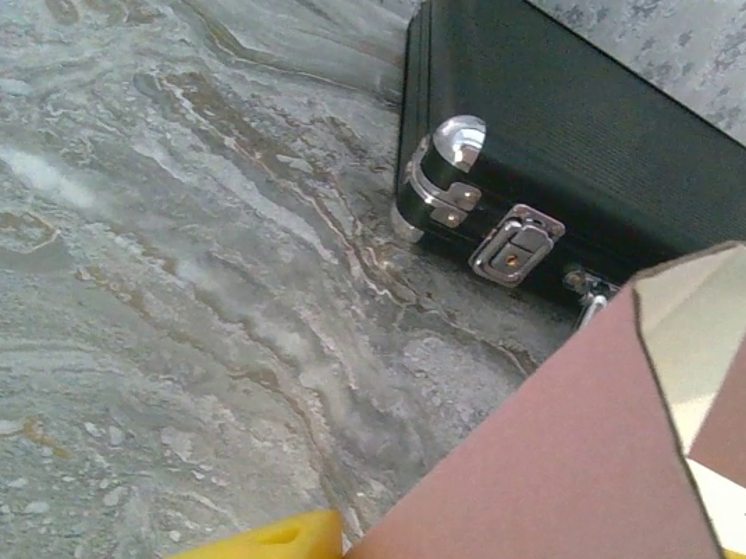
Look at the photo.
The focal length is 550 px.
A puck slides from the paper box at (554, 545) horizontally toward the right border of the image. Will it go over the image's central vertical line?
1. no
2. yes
1.
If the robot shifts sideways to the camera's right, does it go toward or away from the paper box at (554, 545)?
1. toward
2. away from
1.
